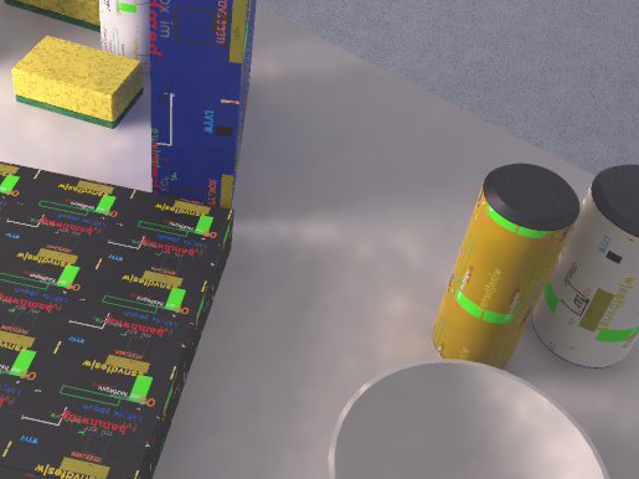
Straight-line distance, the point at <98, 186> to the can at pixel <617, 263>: 327 millimeters.
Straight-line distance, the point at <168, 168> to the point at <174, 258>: 79 millimeters.
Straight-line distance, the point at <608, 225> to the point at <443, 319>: 113 millimeters.
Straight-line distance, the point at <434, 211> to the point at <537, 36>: 2045 millimeters.
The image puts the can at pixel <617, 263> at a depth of 490 millimeters.
